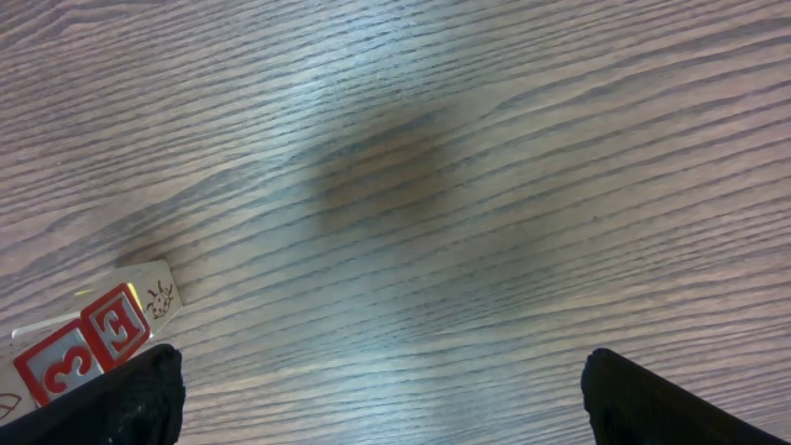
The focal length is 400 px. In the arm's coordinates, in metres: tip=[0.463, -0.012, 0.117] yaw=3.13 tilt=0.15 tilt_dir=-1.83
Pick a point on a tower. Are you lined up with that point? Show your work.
Tower: at (93, 346)
Where the gripper would land: (384, 222)
Gap right in the image ~ -0.117 m
Gap up in the image ~ -0.033 m
Image right, in the arm's axes = (cos(yaw), sin(yaw)) = (cos(3.13), sin(3.13)) = (-1.000, 0.012)
Image up, in the arm's axes = (-sin(yaw), cos(yaw)) = (-0.012, -1.000)
Move = gap right * image right + gap up * image up = -0.117 * (-1.000, 0.012) + (-0.033) * (-0.012, -1.000) = (0.117, 0.032) m
Target = tip + move = (0.463, -0.012) + (0.117, 0.032) = (0.580, 0.020) m
Distance to move = sqrt(0.117**2 + 0.032**2) = 0.121 m
Lined up (within 0.02 m)? 0.121 >= 0.02, so no
